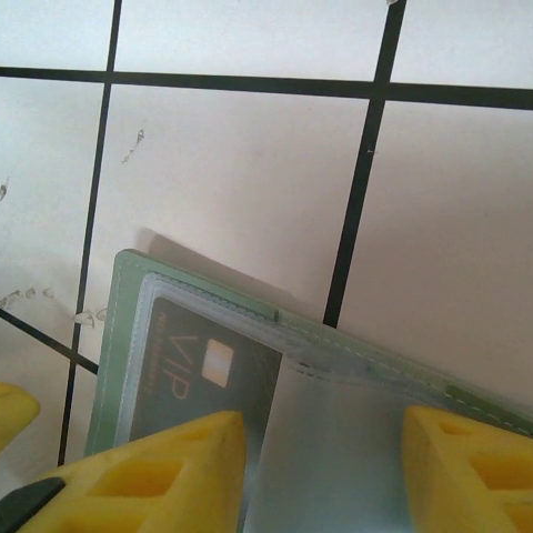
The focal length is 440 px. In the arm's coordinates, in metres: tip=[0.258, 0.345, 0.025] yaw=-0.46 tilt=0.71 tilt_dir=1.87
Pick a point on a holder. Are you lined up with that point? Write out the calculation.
Holder: pixel (127, 322)
Where the gripper would land, going straight down: (341, 422)
Gap right in the image: about -0.070 m
Gap up in the image: about 0.021 m
Image right, in the arm's axes = (cos(yaw), sin(yaw)) = (cos(-0.46), sin(-0.46)) = (0.896, -0.444)
Image up, in the arm's axes = (-sin(yaw), cos(yaw)) = (0.444, 0.896)
Move = gap right * image right + gap up * image up = -0.070 * (0.896, -0.444) + 0.021 * (0.444, 0.896) = (-0.053, 0.050) m
Goal = tip + move = (0.258, 0.345) + (-0.053, 0.050) = (0.205, 0.395) m
Distance to move = sqrt((-0.053)^2 + 0.050^2) = 0.073 m
Lined up (within 0.02 m)? 0.073 >= 0.02, so no
